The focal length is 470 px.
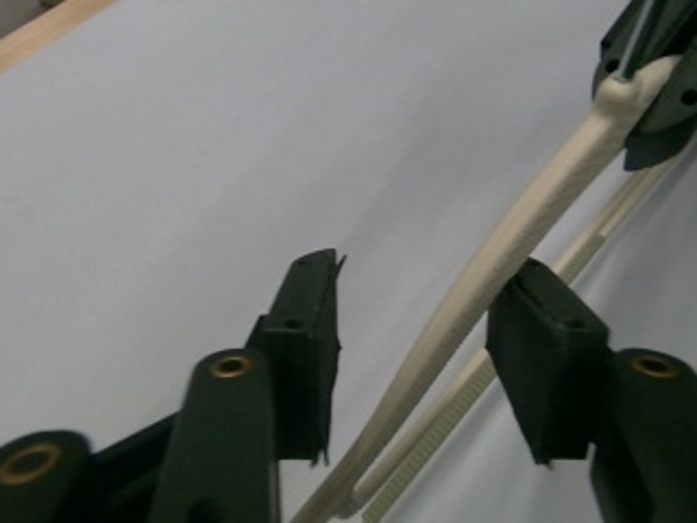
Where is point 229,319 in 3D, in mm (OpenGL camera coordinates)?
(-55, -27, -223)

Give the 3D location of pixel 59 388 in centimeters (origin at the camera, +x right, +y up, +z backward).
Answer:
(-12.7, -5.6, -21.2)

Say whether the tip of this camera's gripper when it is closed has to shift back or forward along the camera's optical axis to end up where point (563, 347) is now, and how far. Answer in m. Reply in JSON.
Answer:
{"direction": "back", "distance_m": 0.042}

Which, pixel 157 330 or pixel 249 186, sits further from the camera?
pixel 249 186

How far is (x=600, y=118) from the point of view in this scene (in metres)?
0.08

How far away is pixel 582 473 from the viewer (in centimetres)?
17.0

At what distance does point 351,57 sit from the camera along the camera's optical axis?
33.6 centimetres

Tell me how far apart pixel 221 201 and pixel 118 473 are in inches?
8.39

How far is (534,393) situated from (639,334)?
151 millimetres

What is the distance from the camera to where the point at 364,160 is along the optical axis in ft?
0.91

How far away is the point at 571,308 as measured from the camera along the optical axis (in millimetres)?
77

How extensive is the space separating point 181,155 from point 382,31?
0.578 ft

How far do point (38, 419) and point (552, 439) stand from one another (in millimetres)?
213

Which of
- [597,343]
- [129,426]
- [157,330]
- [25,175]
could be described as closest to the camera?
[597,343]

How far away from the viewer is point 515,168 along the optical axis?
0.26 meters

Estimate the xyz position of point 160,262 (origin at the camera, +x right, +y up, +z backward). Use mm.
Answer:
(-97, -1, -247)

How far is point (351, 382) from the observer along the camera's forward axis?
0.20 m

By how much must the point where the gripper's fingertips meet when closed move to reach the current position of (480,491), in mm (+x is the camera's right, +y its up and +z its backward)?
(35, -77, -58)

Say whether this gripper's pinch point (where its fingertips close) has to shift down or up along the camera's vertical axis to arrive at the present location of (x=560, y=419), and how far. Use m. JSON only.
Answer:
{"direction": "down", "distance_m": 0.018}

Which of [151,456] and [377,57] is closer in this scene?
[151,456]

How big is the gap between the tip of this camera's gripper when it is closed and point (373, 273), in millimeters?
116

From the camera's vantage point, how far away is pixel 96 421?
0.662 feet

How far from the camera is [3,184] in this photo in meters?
0.29

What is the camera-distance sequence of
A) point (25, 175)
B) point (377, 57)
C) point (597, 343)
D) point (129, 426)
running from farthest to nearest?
point (377, 57) → point (25, 175) → point (129, 426) → point (597, 343)

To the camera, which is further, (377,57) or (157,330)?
(377,57)

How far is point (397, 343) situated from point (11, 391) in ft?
0.57

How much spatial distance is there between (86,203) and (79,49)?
0.17m
